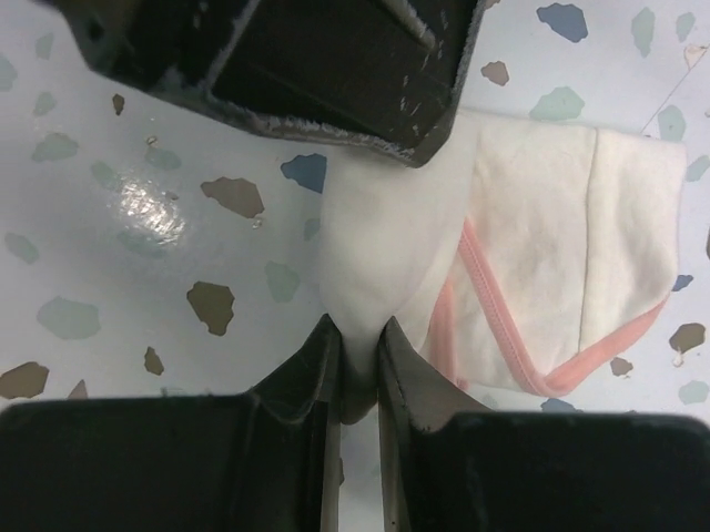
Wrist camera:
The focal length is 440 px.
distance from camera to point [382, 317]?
approximately 12.7 centimeters
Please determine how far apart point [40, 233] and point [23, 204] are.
approximately 1.0 centimeters
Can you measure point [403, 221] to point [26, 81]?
approximately 12.3 centimeters
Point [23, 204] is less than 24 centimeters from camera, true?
yes
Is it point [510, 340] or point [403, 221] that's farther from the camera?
point [510, 340]
